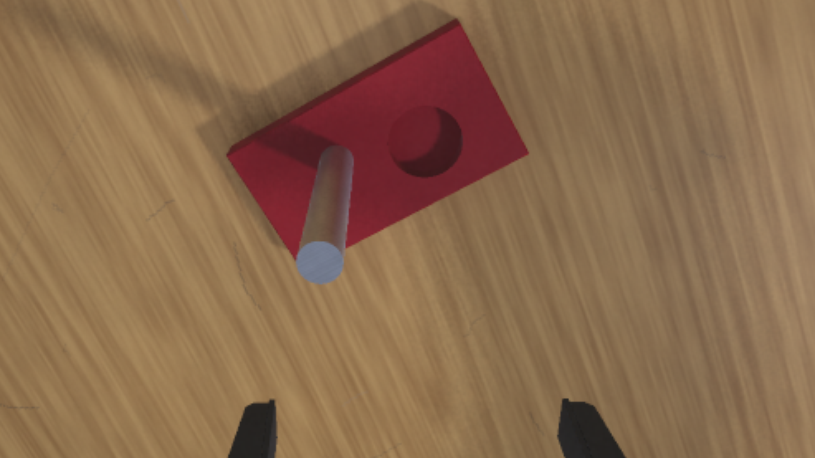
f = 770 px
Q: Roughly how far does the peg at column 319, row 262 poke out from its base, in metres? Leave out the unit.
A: 0.069
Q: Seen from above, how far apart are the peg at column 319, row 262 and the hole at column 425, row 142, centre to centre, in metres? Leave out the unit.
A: 0.027
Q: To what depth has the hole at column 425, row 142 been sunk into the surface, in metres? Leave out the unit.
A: 0.006
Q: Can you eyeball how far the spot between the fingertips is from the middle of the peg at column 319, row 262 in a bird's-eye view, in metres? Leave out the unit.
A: 0.018
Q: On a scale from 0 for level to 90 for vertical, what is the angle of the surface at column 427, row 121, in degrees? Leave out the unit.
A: 0
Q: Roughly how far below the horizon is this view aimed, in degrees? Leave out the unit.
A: 67
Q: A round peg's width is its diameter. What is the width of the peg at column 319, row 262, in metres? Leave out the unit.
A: 0.010
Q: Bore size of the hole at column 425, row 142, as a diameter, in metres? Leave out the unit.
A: 0.022
